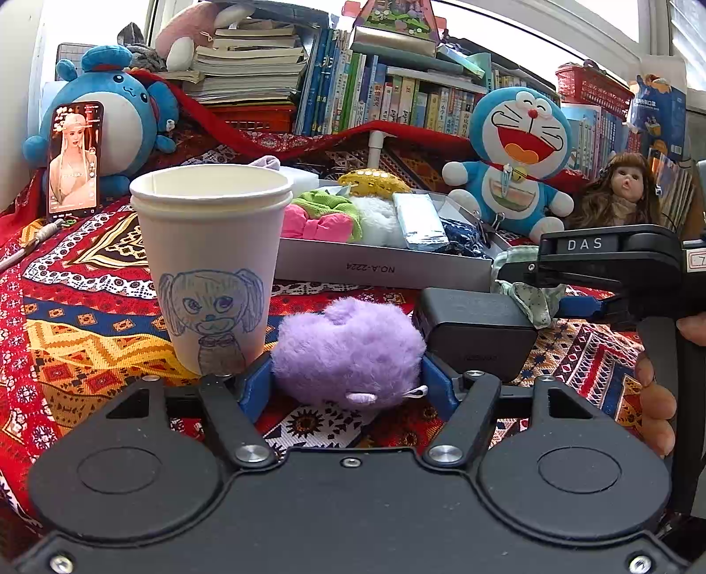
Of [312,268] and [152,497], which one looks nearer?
[152,497]

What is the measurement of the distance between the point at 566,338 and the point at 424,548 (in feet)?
0.838

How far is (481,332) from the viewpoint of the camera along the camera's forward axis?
0.534ft

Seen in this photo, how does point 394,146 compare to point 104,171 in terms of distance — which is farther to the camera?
point 394,146

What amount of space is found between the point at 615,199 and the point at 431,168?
0.361m

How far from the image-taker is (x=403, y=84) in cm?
54.1

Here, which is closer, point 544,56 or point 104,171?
point 104,171

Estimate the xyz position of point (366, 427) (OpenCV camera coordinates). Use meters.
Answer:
(0.008, 0.070, 0.143)

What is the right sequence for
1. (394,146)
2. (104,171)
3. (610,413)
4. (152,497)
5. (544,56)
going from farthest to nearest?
(544,56) > (394,146) > (104,171) > (610,413) > (152,497)

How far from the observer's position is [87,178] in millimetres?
312

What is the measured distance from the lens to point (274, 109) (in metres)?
0.492

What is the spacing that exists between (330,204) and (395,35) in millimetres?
468

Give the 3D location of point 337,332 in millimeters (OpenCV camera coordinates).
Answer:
(-6, 23, 138)

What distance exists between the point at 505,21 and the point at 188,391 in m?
0.989

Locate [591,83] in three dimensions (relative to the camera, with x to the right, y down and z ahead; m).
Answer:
(0.594, -0.481, 0.541)

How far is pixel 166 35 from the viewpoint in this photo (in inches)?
16.10

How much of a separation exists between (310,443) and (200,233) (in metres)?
0.099

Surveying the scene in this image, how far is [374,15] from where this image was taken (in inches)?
20.44

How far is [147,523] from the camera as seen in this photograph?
0.034m

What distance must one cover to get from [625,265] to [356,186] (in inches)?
11.10

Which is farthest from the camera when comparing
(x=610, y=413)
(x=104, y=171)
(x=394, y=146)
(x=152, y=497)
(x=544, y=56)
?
(x=544, y=56)

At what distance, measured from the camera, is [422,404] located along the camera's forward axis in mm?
160

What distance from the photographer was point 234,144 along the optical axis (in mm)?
483
